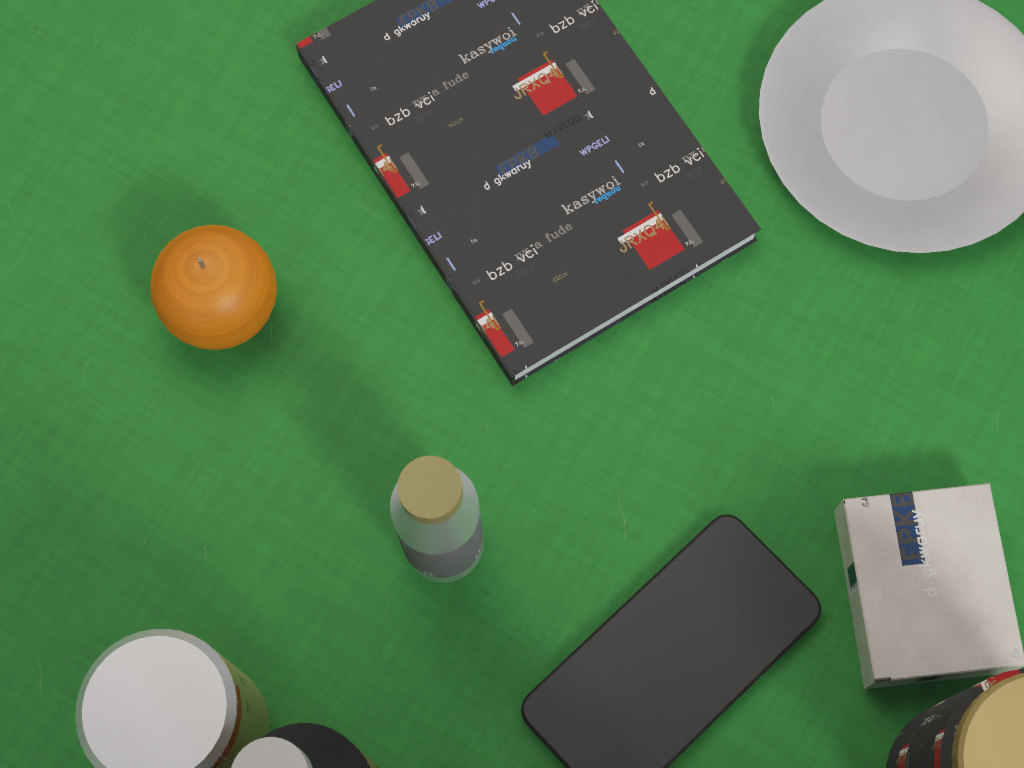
[request] Give an estimate of the distance between the plate at 900,120 and the can at 167,705.
[reply] 52.2 centimetres.
[request] Which one's further back, the plate at 900,120 or the bottle at 437,519?
[reply] The plate.
[request] Which one is less deep in the scene, pixel 140,591 or the can at 167,705?
[reply] The can at 167,705.
